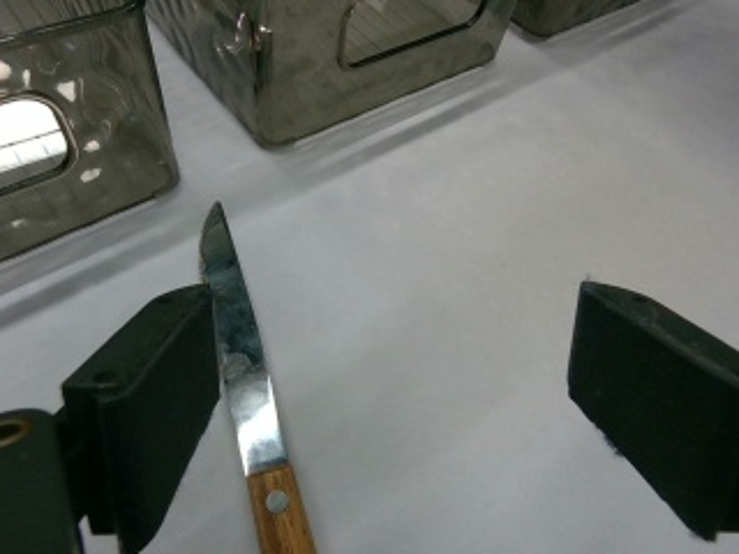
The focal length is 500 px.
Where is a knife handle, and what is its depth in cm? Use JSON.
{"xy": [278, 515], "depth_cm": 13.6}
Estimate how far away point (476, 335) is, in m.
0.184
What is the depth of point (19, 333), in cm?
16.4
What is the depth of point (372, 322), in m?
0.182
